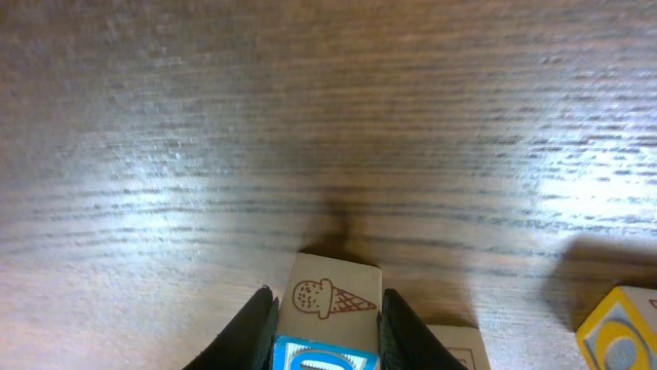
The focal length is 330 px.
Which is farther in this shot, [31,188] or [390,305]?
[31,188]

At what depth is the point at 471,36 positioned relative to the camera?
0.070 meters

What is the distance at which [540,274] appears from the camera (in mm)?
106

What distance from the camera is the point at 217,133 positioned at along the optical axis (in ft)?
0.301

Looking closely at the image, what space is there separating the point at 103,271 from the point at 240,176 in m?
0.085

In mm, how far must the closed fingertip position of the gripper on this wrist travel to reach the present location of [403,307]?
25

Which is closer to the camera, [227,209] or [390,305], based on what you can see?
[390,305]

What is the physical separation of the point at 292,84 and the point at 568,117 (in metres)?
0.066

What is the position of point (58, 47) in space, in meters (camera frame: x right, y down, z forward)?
(-0.068, -0.034, 0.083)

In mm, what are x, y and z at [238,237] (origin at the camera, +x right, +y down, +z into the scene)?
(-30, 18, 114)

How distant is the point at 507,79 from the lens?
74 mm

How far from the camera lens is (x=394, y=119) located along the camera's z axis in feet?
0.272

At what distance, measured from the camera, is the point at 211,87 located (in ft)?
0.277

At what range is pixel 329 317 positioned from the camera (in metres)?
0.091

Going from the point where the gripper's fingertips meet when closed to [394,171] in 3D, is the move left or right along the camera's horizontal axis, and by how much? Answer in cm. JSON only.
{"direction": "right", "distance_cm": 1.9}

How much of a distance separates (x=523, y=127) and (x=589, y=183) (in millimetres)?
26

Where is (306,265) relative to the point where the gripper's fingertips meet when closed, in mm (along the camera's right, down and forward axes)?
(-6, -9, 12)

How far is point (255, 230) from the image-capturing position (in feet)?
0.365

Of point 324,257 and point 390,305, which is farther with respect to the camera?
point 324,257

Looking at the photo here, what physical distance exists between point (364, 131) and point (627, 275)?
9.4 centimetres

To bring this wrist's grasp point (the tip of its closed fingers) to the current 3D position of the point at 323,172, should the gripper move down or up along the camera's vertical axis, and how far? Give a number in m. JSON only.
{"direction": "up", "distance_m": 0.038}

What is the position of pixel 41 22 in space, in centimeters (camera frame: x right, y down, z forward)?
(-6.9, -3.9, 8.0)

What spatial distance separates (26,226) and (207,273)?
7.1cm

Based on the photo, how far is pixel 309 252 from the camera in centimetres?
11.4

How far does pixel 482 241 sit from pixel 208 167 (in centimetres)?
8.6
